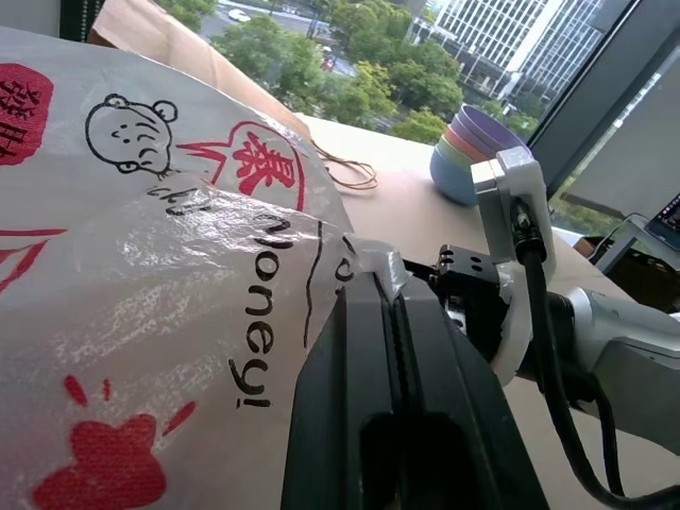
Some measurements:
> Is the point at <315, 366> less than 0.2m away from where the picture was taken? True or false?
True.
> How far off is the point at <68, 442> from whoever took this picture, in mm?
~81mm.
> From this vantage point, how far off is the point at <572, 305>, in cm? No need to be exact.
~23cm.
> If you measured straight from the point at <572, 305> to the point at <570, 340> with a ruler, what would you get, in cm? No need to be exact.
~2cm.
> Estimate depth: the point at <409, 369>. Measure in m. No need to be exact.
~0.07m.
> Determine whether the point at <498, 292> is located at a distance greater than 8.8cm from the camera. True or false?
True.
